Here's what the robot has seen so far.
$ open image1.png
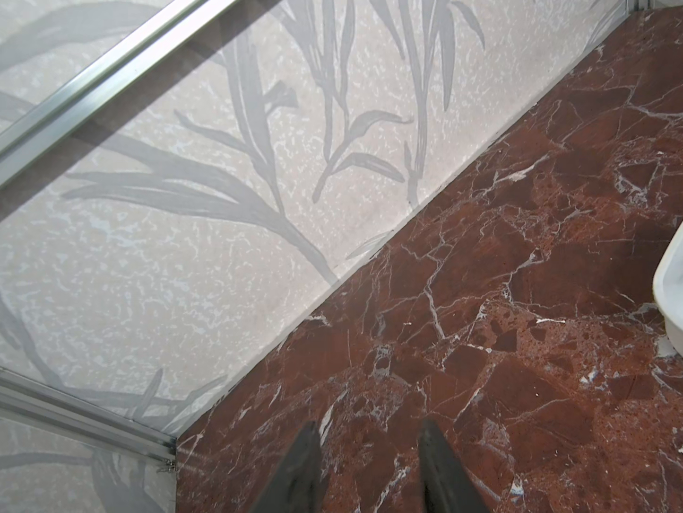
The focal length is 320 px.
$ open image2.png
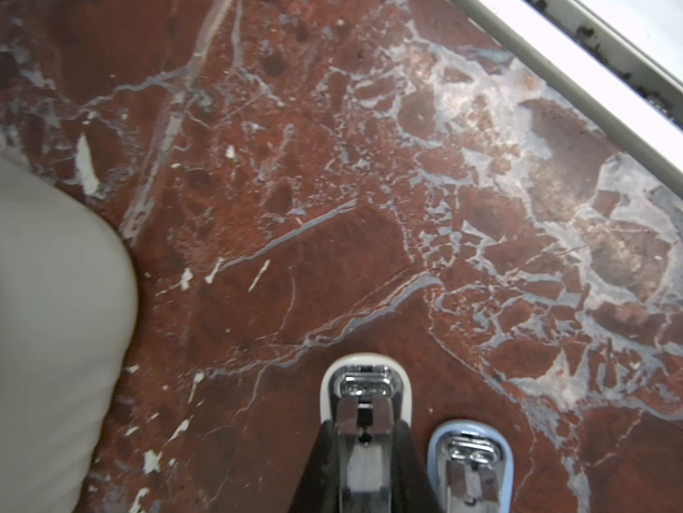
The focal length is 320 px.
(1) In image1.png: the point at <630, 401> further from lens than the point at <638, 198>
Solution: no
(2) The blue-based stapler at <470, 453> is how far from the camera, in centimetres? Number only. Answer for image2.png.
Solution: 10.5
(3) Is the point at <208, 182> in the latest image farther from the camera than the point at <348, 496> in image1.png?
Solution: no
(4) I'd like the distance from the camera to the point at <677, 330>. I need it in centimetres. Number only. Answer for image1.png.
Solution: 21.3
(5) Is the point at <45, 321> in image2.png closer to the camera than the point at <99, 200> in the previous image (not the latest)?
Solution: yes
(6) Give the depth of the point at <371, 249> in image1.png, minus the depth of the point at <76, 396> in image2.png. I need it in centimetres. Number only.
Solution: 44.5
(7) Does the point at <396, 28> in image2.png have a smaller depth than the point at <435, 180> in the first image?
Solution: yes
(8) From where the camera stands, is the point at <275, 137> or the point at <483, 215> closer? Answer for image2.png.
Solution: point at <483, 215>
